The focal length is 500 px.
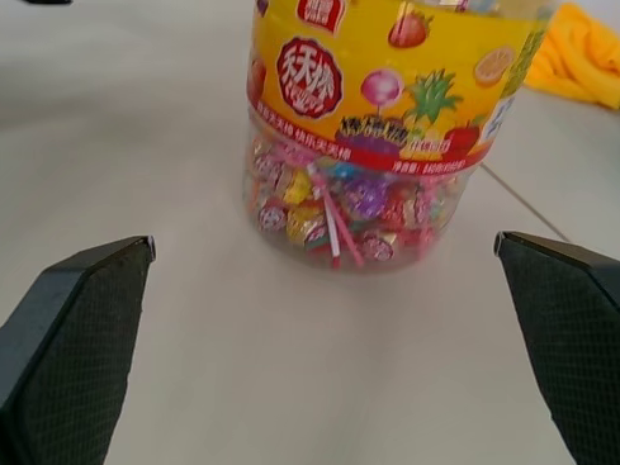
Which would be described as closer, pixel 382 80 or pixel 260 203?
pixel 382 80

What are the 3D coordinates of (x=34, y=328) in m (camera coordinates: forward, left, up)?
(0.062, 0.035, -0.012)

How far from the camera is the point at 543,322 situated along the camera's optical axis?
0.282 feet

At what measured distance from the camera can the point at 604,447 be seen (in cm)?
7.0

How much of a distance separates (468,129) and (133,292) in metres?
0.185

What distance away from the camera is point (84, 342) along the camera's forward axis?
0.225 ft

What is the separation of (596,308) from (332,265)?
0.699 feet

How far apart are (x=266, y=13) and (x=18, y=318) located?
0.195 metres

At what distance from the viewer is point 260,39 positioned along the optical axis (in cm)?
23.4

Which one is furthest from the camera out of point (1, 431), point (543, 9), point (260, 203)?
point (260, 203)

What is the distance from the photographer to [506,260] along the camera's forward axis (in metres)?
0.101

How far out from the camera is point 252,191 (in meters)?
0.294

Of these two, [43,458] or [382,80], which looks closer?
[43,458]

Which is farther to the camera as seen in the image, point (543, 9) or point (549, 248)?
point (543, 9)

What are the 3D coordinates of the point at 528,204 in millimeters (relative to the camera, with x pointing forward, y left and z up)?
(377, -164, 22)

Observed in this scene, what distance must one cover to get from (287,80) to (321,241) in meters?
0.091

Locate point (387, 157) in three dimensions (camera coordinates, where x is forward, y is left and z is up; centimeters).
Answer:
(23.2, -3.6, 3.5)

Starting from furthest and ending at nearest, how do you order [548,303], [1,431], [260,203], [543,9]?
1. [260,203]
2. [543,9]
3. [548,303]
4. [1,431]

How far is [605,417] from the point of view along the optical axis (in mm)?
69

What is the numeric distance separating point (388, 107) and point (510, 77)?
5.9 centimetres

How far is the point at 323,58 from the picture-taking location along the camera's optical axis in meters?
0.209

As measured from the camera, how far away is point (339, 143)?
0.756 feet

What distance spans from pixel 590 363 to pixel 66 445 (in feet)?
0.238
